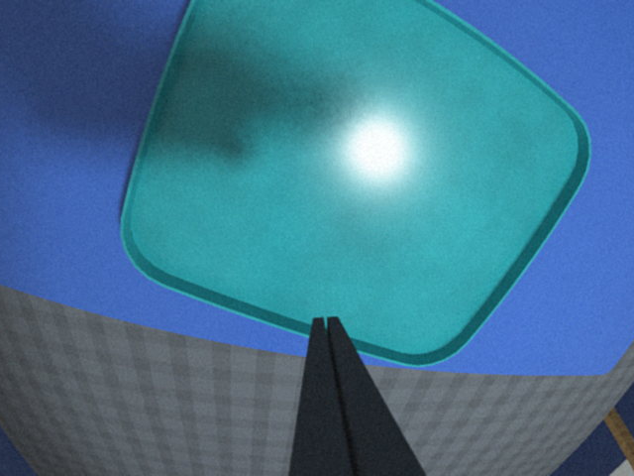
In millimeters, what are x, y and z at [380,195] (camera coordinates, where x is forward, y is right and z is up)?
(215, 37, 24)

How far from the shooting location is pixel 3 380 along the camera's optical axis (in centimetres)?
29.2

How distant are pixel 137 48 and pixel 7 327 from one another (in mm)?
278

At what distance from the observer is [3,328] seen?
25.7 centimetres

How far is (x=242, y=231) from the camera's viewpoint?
22.1 cm

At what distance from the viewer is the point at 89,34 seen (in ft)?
0.526

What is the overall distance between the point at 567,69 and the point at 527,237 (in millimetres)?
117

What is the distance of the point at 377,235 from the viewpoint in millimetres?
227

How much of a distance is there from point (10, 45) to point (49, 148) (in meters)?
0.074

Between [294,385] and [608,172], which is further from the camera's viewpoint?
[294,385]

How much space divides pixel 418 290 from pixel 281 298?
9.3 centimetres

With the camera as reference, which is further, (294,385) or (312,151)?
(294,385)

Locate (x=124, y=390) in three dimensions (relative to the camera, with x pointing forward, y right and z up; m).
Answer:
(0.294, -0.175, -0.140)

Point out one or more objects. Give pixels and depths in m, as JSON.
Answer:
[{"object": "tray", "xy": [350, 171], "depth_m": 0.207}]

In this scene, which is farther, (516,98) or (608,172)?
(608,172)

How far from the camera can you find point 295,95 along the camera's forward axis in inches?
7.31

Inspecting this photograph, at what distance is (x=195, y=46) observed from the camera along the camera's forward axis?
169 mm

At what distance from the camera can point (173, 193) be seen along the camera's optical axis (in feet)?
0.677
